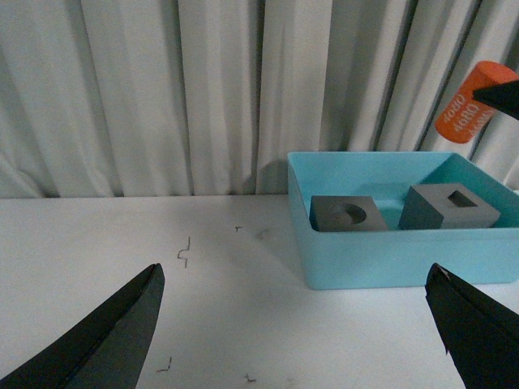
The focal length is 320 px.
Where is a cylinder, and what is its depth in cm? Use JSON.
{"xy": [469, 102], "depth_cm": 28.7}
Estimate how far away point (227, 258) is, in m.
0.488
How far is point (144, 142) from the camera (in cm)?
55.6
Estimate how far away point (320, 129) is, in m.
0.579
